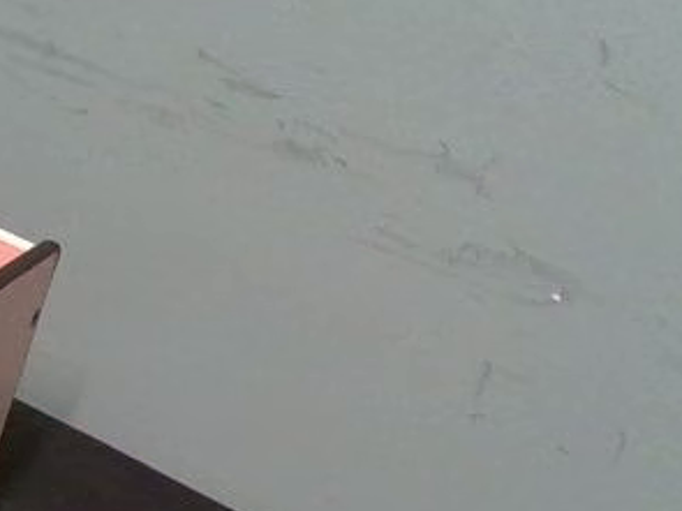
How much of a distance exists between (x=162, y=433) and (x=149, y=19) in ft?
0.62

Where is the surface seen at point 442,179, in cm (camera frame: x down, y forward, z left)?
(-3.0, 38.3, -3.9)

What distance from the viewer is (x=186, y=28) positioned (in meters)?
0.38

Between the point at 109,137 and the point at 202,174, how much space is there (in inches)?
1.78

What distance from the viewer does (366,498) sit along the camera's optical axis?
421 mm

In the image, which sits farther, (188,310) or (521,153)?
(188,310)

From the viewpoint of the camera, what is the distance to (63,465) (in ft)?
1.28

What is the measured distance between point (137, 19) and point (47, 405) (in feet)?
0.63

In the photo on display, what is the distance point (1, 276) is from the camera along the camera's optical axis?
22.8 centimetres

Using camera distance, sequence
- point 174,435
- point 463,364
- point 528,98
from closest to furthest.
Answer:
point 528,98
point 463,364
point 174,435

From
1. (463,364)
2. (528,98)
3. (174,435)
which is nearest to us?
(528,98)

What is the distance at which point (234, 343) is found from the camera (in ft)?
1.36

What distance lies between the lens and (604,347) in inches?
15.29

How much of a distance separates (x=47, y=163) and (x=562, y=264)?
227 mm

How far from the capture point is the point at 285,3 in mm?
376

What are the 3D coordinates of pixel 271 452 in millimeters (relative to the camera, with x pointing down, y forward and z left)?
(92, 423, 32)

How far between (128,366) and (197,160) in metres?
0.10

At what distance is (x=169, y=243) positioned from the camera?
40.7 cm

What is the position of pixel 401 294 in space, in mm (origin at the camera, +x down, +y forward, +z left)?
(17, 397, -25)

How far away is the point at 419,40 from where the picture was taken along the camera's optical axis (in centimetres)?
37.2

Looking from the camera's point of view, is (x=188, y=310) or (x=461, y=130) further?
(x=188, y=310)

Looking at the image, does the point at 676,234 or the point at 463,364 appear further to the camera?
the point at 463,364

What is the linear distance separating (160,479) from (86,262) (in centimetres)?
10.8
